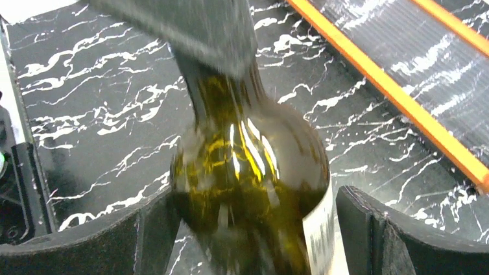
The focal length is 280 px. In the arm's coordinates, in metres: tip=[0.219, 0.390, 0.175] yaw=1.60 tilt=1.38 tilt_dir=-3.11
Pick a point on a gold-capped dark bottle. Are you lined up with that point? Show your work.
Gold-capped dark bottle: at (251, 174)
Where the gripper would land if lowered straight down: (260, 191)
Gap right in the picture ≈ -0.001 m
Gap up in the picture ≈ -0.012 m (measured in the arm's xy plane; from this camera angle, the point appears above the landing spot)
Picture right, in the arm's axes = (cos(yaw), sin(yaw)) = (cos(1.60), sin(1.60)) = (-0.029, 1.000)
Picture up, in the arm's axes = (-sin(yaw), cos(yaw)) = (-1.000, -0.029)
Move = gap right * picture right + gap up * picture up = -0.001 * (-0.029, 1.000) + (-0.012) * (-1.000, -0.029) = (0.012, -0.001) m
Target = tip + move = (0.219, 0.390) + (0.012, -0.001) = (0.231, 0.389) m
Distance to move = sqrt(0.012^2 + (-0.001)^2) = 0.012 m
Lined up (within 0.02 m)? 0.012 < 0.02, so yes
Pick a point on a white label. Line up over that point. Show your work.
White label: at (320, 218)
Where the gripper would land if lowered straight down: (260, 191)
Gap right in the picture ≈ 0.026 m
Gap up in the picture ≈ -0.021 m
Picture right, in the arm's axes = (cos(yaw), sin(yaw)) = (cos(1.60), sin(1.60)) = (-0.029, 1.000)
Picture up, in the arm's axes = (-sin(yaw), cos(yaw)) = (-1.000, -0.029)
Move = gap right * picture right + gap up * picture up = 0.026 * (-0.029, 1.000) + (-0.021) * (-1.000, -0.029) = (0.020, 0.027) m
Target = tip + move = (0.219, 0.390) + (0.020, 0.027) = (0.239, 0.417) m
Distance to move = sqrt(0.020^2 + 0.027^2) = 0.034 m
Lined up to begin with (within 0.02 m)? 0.034 >= 0.02, so no
